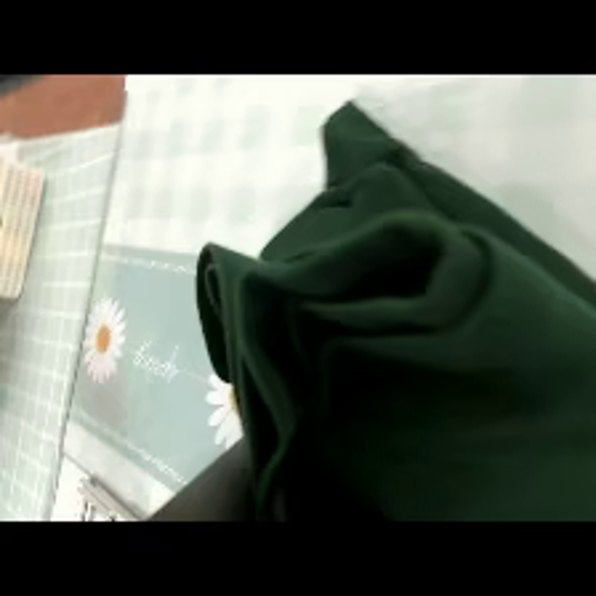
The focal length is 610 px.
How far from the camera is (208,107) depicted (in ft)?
2.289

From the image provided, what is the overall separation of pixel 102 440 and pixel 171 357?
0.187m

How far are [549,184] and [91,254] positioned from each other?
2.153 ft

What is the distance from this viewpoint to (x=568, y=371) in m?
0.330

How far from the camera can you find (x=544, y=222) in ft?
1.283

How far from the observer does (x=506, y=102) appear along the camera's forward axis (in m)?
0.419

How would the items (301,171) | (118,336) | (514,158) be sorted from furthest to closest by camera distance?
(118,336)
(301,171)
(514,158)

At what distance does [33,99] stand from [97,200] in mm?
394

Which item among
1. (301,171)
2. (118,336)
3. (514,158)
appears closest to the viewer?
(514,158)

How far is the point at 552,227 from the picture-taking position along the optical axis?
1.271 ft

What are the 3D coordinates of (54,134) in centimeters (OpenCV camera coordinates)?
(-34.9, -33.7, 104.5)

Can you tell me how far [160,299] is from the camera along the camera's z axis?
73.0 centimetres

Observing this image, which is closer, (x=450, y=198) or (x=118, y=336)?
(x=450, y=198)

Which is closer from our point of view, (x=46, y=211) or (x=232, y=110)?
(x=232, y=110)

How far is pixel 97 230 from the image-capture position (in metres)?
0.884

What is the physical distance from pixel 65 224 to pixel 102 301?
0.201 m

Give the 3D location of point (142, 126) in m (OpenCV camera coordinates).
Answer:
(-0.156, -0.274, 0.816)

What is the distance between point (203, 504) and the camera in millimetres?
139

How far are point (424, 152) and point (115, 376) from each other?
1.622ft

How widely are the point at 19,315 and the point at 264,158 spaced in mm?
651

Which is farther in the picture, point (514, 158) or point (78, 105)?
point (78, 105)

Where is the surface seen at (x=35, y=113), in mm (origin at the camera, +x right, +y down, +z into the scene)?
(-409, -401, 1124)

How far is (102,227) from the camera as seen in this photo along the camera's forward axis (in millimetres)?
870
